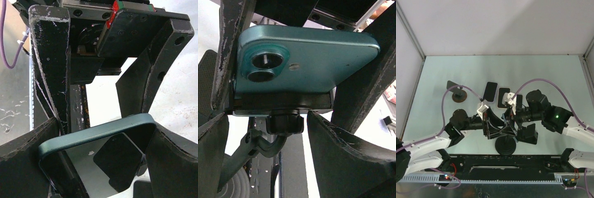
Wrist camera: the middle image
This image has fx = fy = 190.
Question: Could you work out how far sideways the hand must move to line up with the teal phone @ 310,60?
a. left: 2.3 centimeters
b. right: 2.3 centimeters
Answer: b

